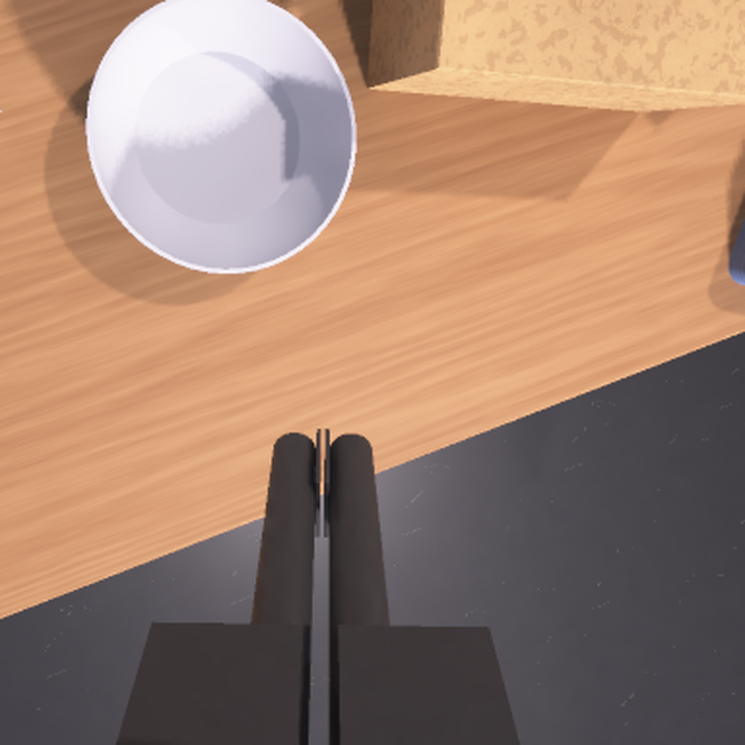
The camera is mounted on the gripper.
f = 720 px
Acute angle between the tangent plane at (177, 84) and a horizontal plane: 0°
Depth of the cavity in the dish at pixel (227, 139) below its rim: 2.9 cm
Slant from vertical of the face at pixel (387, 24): 0°
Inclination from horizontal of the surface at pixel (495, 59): 0°
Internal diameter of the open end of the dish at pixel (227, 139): 9.4 cm
